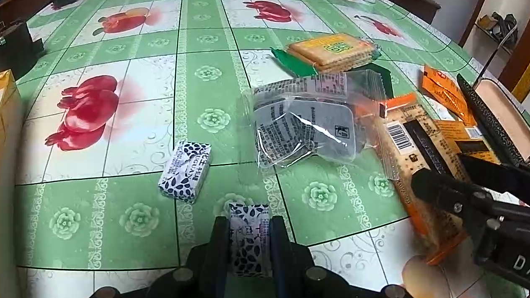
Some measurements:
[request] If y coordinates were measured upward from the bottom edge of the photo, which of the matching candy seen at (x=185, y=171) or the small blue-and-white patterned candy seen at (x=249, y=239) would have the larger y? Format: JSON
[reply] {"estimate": "the matching candy"}
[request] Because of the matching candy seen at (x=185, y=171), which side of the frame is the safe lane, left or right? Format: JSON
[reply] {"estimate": "right"}
